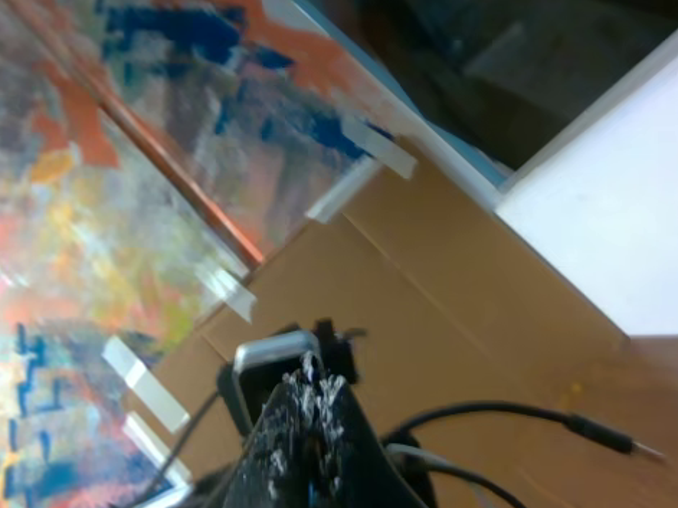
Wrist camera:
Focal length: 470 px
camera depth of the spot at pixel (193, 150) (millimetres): 1021
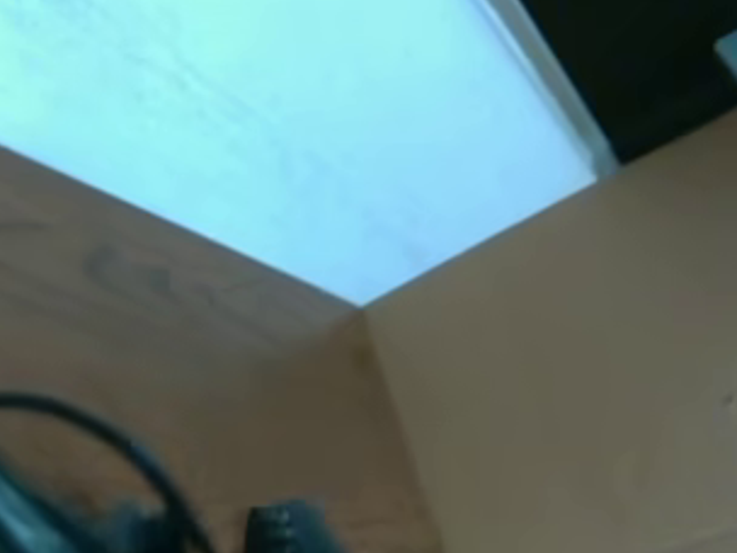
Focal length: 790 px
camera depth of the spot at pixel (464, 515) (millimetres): 1016
